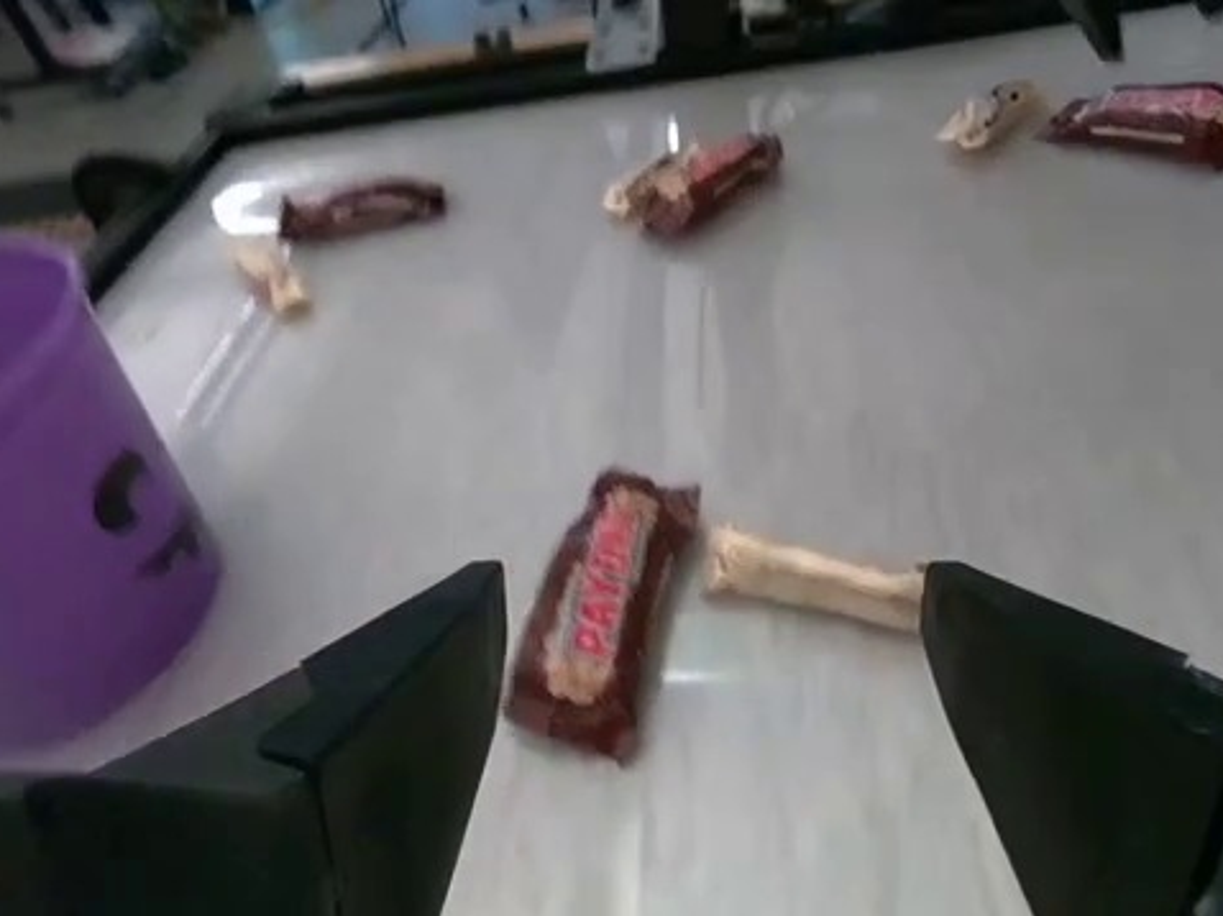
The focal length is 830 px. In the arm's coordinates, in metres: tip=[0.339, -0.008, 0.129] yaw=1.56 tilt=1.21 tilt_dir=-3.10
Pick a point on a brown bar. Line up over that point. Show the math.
Brown bar: pixel (602, 610)
Where the gripper would land: below the picture
Gap right in the picture ≈ -0.038 m
Gap up in the picture ≈ 0.086 m
Picture right, in the arm's axes = (cos(yaw), sin(yaw)) = (cos(1.56), sin(1.56)) = (0.011, 1.000)
Picture up, in the arm's axes = (-sin(yaw), cos(yaw)) = (-1.000, 0.011)
Move = gap right × picture right + gap up × picture up = -0.038 × (0.011, 1.000) + 0.086 × (-1.000, 0.011) = (-0.086, -0.037) m
New position = tip + move = (0.339, -0.008) + (-0.086, -0.037) = (0.253, -0.045) m
Distance to move = √((-0.086)² + (-0.037)²) = 0.094 m
Lined up before moving (within 0.02 m)? 0.094 ≥ 0.02, so no
